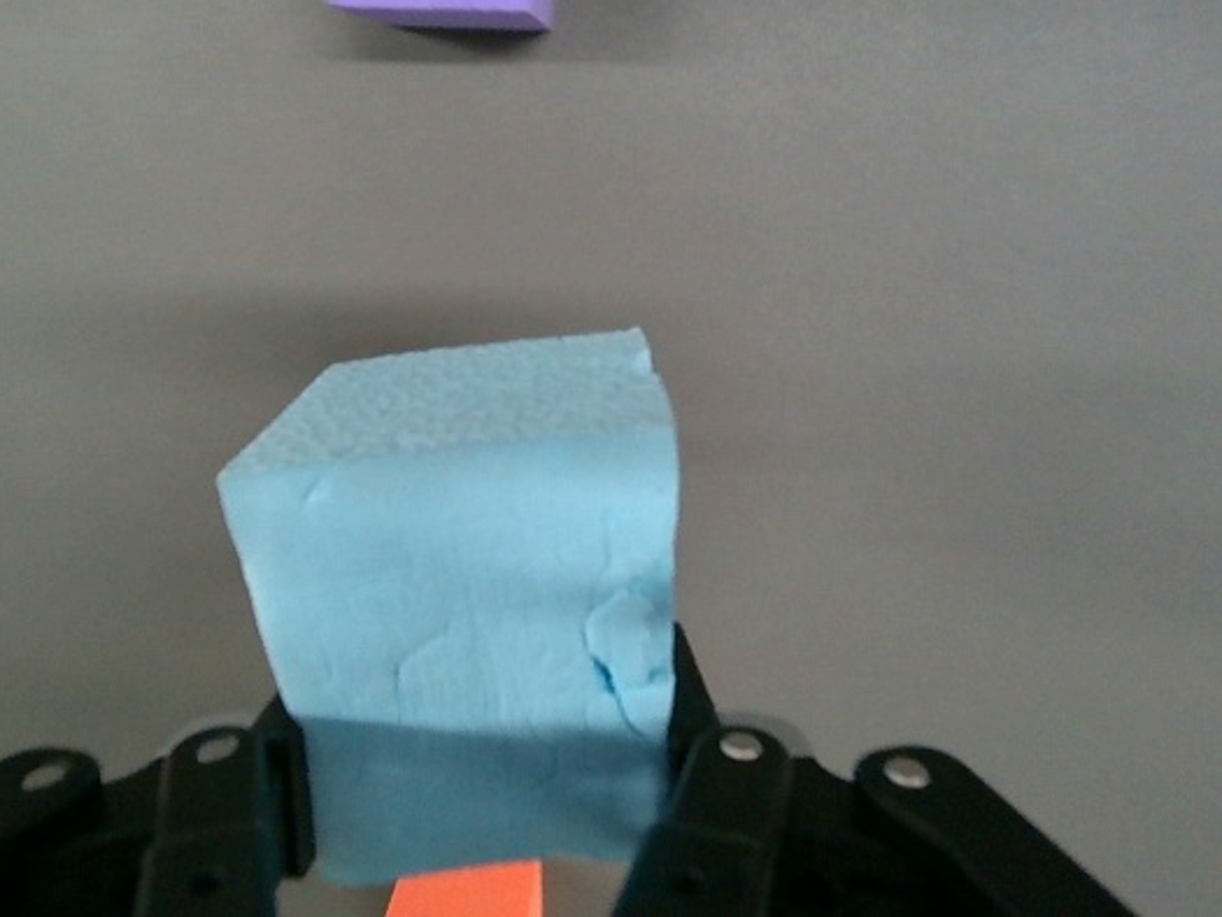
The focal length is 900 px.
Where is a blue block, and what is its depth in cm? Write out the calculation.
Location: (452, 520)
Opposite edges: (258, 629), (671, 590)
Apparent span = √((671 − 258)² + (629 − 590)²) = 415 px
Physical span ≈ 5.4 cm
Distance from the camera = focal length × physical span / apparent span = 900 × 5.4 / 415 = 11.7 cm
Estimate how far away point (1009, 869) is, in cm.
9.1
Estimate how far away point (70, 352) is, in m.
0.370
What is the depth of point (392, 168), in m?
0.336
